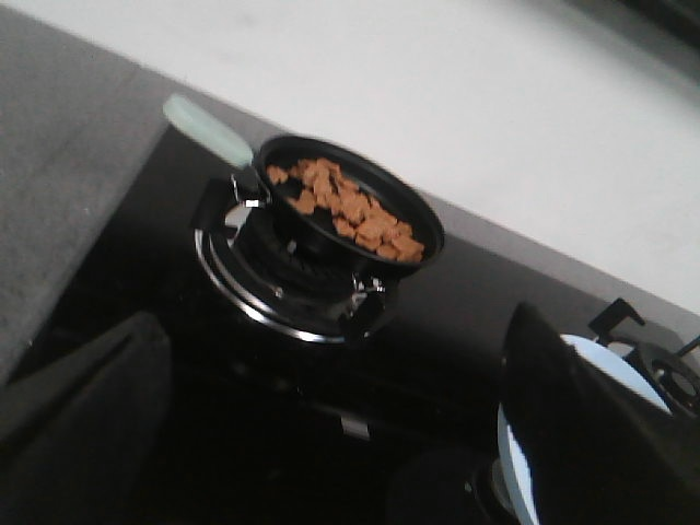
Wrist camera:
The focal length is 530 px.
Q: Is the point at (144, 270) more than 20 centimetres from where the picture was taken? True or false?
A: True
Q: camera to the point at (4, 245) distance pls
Measure in centimeters. Round it. Say it as you would aloud.
A: Thirty-four centimetres
Q: Say how much deeper the point at (119, 91) sits than the point at (65, 173). Measure in centimeters. Round it. Say it as you would aloud.
A: Thirteen centimetres
Q: For this image, determine the depth of the point at (549, 422). Measure in centimeters. Round it. Say it as you would aloud.
A: Nine centimetres
Q: How far from the camera would you say the point at (341, 488) is in centimeters? Round it. Say it as you would aloud.
A: Thirty-two centimetres
Q: Where along the depth axis is the point at (375, 236), counting from the camera in centimeters? Round it. Say it as you would aloud.
A: Forty-one centimetres
